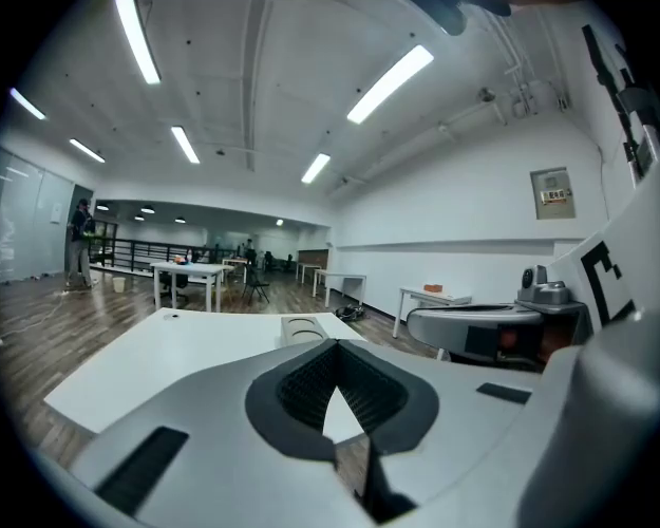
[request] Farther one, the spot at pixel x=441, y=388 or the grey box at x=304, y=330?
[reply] grey box at x=304, y=330
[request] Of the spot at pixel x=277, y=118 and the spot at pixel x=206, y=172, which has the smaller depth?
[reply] spot at pixel x=277, y=118
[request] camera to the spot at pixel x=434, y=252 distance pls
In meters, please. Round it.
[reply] 2.2
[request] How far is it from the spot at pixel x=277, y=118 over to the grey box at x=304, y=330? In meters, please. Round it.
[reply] 3.5
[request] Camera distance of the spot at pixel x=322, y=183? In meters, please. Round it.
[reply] 4.4
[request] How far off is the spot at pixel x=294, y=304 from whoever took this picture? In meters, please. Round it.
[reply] 3.3
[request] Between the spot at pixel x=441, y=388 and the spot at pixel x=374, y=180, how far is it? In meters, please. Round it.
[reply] 4.1
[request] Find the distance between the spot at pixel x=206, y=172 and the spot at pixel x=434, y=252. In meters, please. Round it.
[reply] 5.6
